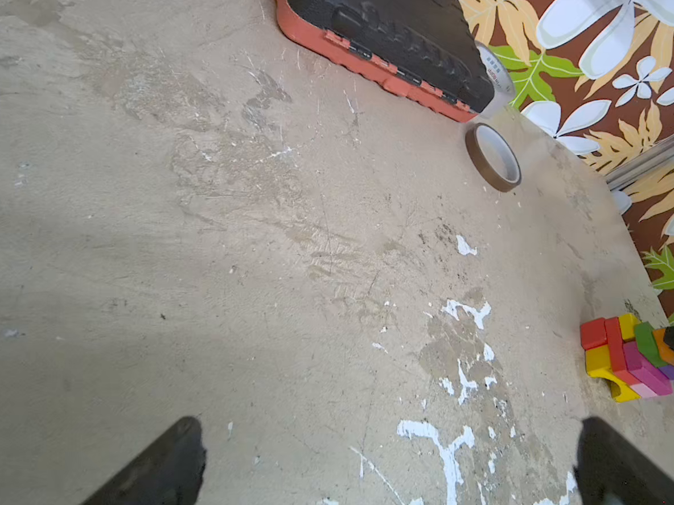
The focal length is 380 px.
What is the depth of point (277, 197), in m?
0.27
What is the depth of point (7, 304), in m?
0.16
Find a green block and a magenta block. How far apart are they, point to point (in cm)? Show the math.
Green block: at (645, 334), depth ≈ 39.6 cm
Magenta block: at (649, 376), depth ≈ 39.0 cm
Offset in the image plane ≈ 3.9 cm
Depth offset = 39.6 − 39.0 = 0.6 cm
Straight-line distance = √(offset in the image plane² + depth offset²) = √(3.9² + 0.6²) = 3.9 cm
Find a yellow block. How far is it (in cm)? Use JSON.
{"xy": [599, 369], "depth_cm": 41.8}
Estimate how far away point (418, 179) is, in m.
0.39
